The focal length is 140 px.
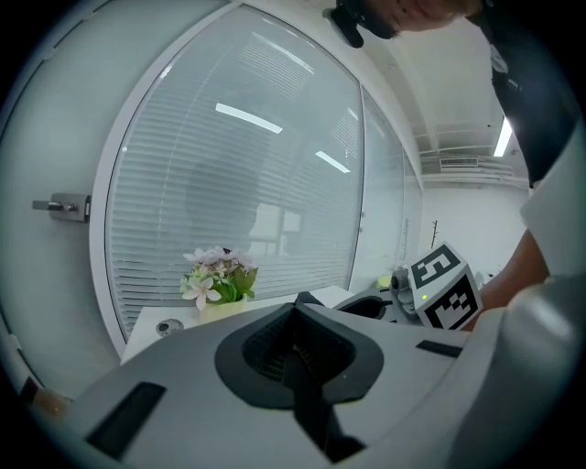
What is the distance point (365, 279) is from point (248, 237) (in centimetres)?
87.4

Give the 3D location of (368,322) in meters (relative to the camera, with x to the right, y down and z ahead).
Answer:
(0.042, 0.048, 0.064)

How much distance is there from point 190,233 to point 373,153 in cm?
117.3

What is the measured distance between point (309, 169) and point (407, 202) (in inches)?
66.83

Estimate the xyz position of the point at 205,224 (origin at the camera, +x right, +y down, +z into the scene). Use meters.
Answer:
(-0.250, -0.032, 0.357)

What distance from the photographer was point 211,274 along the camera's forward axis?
256mm

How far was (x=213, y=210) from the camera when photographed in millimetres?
366

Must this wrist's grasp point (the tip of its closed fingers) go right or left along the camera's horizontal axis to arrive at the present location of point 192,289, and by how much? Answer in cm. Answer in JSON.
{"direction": "left", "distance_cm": 19.4}

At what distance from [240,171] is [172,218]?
240 millimetres

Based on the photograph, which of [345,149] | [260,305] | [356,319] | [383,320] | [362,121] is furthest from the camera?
[362,121]

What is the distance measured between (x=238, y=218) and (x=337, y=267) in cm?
55.6

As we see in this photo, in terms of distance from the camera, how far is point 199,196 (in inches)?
13.29

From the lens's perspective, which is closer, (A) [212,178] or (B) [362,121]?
(A) [212,178]

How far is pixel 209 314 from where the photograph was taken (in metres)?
0.261

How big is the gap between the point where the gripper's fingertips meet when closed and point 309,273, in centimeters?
50.7

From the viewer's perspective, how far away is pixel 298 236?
0.546 meters

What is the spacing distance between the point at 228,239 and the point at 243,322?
1.218 feet

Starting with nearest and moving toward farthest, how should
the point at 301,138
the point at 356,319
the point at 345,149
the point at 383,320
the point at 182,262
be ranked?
the point at 356,319 → the point at 383,320 → the point at 182,262 → the point at 301,138 → the point at 345,149

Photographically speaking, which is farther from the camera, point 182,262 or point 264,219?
point 264,219

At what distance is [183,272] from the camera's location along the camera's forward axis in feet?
1.082

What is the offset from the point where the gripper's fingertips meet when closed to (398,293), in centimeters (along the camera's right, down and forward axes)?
(12.4, 1.8, 3.1)

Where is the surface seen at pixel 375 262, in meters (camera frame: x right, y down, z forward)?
(0.647, 0.206, 0.979)

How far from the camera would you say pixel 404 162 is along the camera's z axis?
1362mm

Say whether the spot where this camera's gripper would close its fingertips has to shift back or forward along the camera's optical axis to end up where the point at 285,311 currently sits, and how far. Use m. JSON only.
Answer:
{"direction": "back", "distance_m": 0.020}

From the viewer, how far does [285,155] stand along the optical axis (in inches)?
18.52

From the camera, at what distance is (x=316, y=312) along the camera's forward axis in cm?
8.8

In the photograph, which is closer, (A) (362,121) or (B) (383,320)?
(B) (383,320)
